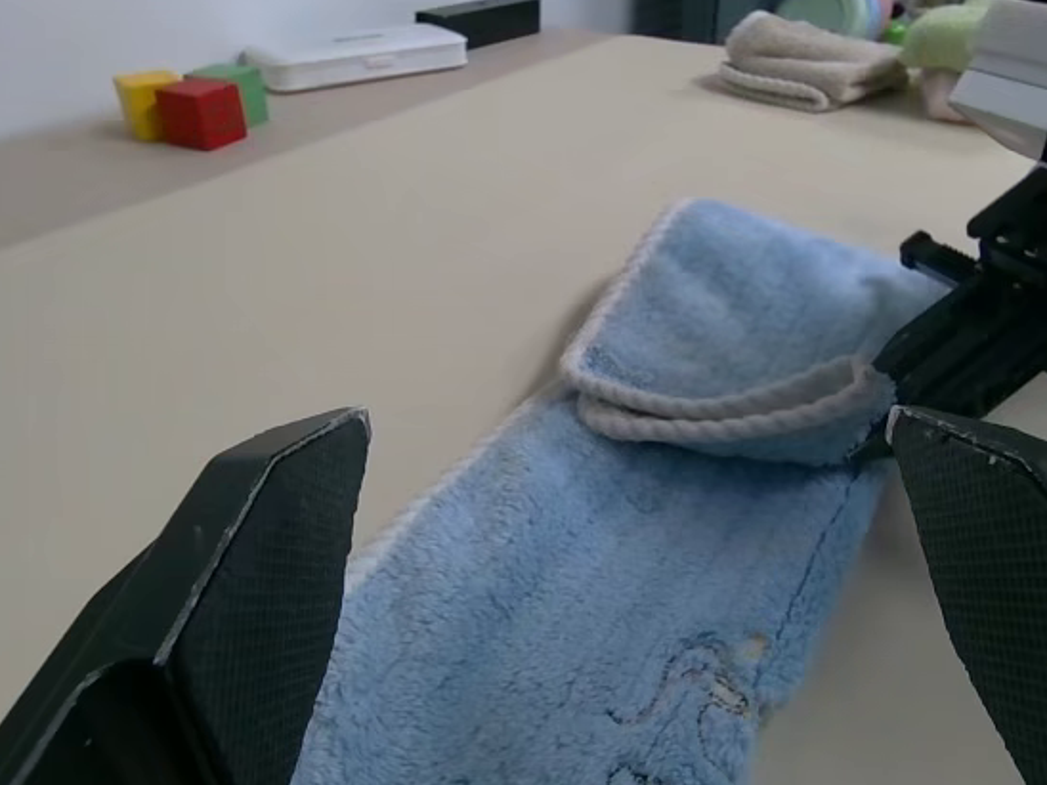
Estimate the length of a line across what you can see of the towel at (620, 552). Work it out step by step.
True size ≈ 11.3 cm
Endpoints: (433, 490), (823, 620)
Apparent size = √((823 − 433)² + (620 − 490)²) = 411 px
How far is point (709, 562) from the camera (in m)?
0.199
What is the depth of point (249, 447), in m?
0.080
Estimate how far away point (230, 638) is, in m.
0.063
